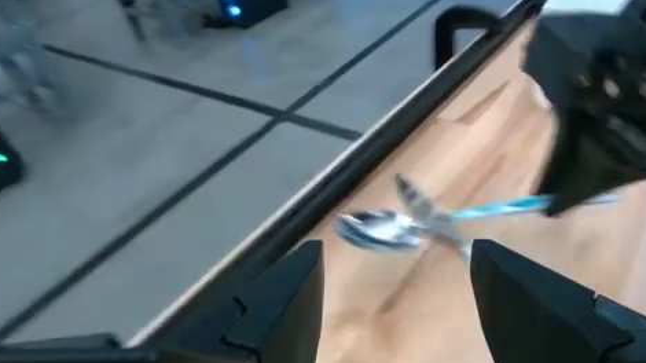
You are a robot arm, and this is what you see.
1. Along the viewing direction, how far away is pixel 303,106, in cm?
224.5 cm
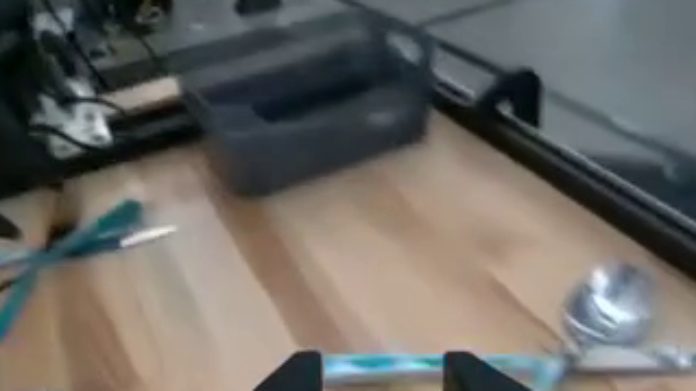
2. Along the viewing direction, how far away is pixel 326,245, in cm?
49.8 cm
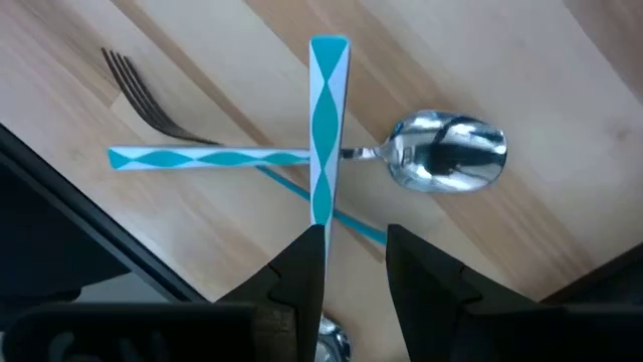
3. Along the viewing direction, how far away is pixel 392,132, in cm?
14.8 cm
